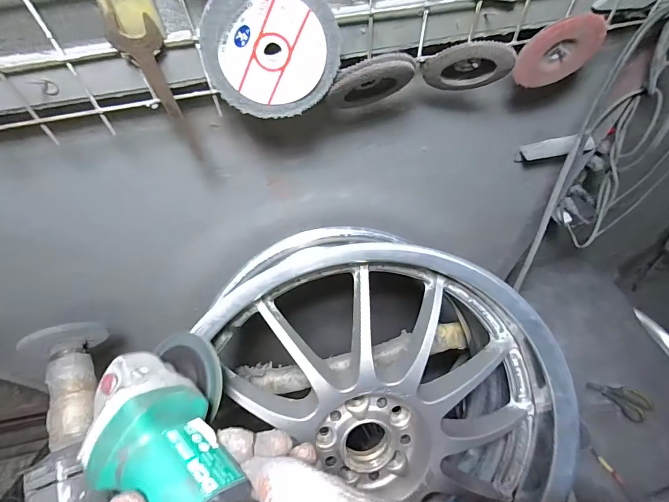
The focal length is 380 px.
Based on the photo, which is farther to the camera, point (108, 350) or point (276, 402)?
point (108, 350)

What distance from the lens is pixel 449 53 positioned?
1.227 ft

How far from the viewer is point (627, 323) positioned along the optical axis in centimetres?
92.7

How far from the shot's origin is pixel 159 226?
0.64m

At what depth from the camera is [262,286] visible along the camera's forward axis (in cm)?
37.9

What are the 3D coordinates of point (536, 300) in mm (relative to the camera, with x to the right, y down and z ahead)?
(531, 128, 1006)

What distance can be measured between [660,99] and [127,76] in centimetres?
64.6

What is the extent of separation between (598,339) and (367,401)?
30.28 inches

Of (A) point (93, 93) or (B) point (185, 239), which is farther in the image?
(B) point (185, 239)

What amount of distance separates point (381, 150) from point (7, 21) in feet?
1.39

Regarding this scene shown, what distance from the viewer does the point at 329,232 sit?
0.60 meters

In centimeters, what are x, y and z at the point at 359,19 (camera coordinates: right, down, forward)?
(2.3, -21.4, 34.7)

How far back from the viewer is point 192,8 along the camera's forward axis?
317 millimetres

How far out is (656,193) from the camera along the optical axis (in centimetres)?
101.9

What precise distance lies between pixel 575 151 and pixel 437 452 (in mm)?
415

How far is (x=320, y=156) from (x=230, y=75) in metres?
0.24

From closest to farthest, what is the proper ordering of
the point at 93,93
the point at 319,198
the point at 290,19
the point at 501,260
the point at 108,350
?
1. the point at 290,19
2. the point at 93,93
3. the point at 319,198
4. the point at 108,350
5. the point at 501,260

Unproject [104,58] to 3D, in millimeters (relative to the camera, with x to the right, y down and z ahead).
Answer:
(-199, -167, 330)

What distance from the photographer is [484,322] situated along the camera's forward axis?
0.47 meters

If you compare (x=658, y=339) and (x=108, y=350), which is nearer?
(x=108, y=350)

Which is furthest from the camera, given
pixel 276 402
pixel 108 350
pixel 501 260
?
pixel 501 260

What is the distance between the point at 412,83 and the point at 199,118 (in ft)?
0.85

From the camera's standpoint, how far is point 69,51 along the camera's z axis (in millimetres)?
321
